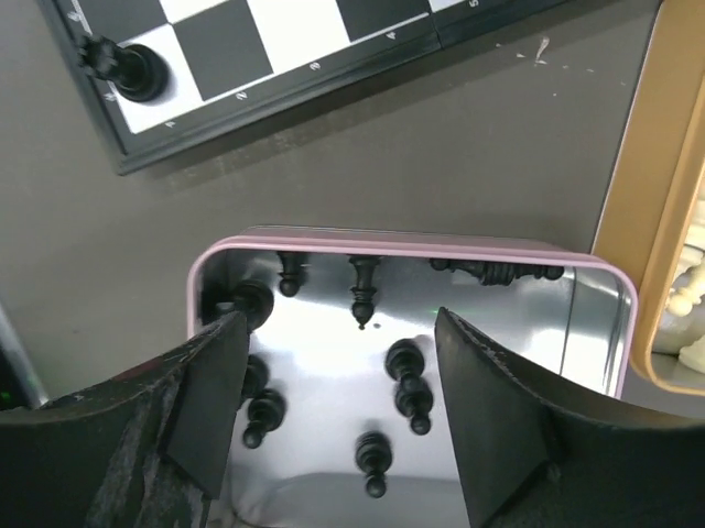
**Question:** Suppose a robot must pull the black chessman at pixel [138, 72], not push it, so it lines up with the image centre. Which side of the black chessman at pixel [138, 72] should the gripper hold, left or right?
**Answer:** right

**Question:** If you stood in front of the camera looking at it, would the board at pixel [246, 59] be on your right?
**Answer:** yes

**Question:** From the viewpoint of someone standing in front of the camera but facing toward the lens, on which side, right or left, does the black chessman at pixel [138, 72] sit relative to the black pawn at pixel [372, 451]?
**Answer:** right

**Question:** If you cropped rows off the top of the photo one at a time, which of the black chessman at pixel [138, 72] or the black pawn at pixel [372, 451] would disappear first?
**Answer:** the black chessman

